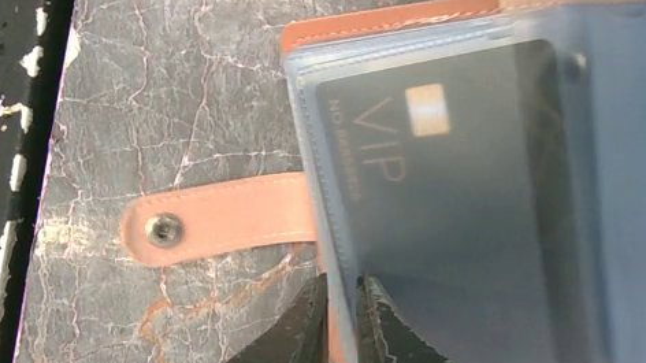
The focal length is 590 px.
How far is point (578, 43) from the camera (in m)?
0.142
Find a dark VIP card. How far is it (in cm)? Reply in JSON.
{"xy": [445, 126], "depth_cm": 15.3}
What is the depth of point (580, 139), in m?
0.148
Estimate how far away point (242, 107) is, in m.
0.181
